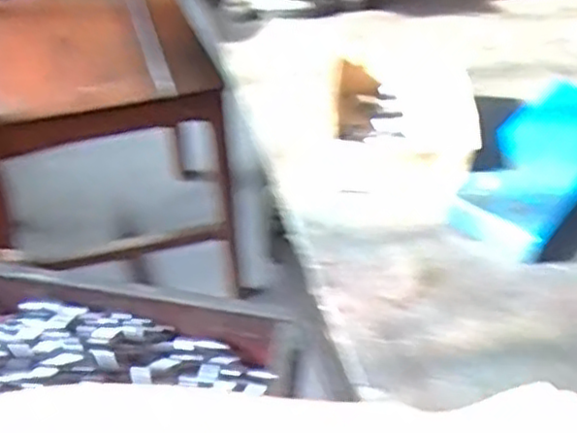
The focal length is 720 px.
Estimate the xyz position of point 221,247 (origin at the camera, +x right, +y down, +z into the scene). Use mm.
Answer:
(-117, 54, 1261)

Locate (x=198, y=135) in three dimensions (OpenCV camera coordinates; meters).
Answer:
(-0.192, -0.172, 1.536)

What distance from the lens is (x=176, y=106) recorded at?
1037mm

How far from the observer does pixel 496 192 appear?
0.600 metres

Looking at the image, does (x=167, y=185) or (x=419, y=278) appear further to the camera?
(x=167, y=185)

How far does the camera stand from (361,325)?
537 mm

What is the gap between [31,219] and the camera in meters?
1.517

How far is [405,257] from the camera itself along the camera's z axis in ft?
1.924

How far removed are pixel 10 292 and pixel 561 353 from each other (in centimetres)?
46.9

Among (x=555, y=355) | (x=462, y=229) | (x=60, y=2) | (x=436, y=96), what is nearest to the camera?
(x=555, y=355)

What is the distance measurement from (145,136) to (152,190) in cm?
13.4

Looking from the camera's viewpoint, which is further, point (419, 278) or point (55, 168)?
point (55, 168)

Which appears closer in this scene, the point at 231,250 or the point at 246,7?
the point at 246,7

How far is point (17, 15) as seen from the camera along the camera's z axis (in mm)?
1172

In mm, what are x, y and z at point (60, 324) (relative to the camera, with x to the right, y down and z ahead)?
(-194, 92, 621)

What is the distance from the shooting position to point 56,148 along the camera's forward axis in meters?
1.422

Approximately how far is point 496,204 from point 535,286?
7.6cm

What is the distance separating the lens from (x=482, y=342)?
52.3 centimetres

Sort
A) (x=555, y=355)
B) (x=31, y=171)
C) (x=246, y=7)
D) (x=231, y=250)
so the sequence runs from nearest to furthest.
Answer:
1. (x=555, y=355)
2. (x=246, y=7)
3. (x=231, y=250)
4. (x=31, y=171)

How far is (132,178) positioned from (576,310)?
116.3 centimetres

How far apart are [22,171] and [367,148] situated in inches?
38.72

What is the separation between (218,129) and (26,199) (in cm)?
57.2

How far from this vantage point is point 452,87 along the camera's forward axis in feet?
2.452
